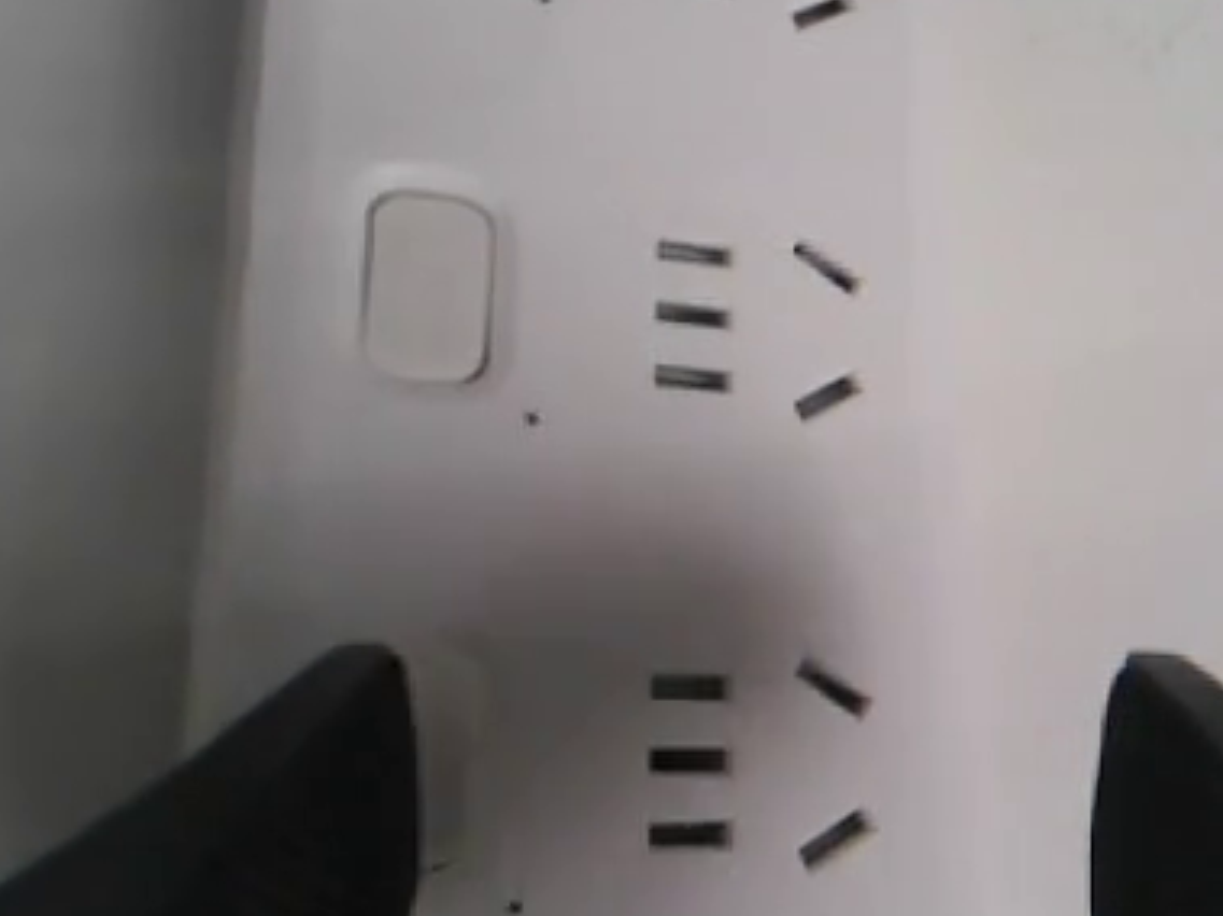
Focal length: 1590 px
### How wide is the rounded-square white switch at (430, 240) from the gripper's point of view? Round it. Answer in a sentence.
The width across the rounded-square white switch at (430, 240) works out to 1 centimetre.

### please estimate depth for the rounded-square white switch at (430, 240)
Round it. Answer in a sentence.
In camera coordinates, the rounded-square white switch at (430, 240) has a depth of 14 centimetres.

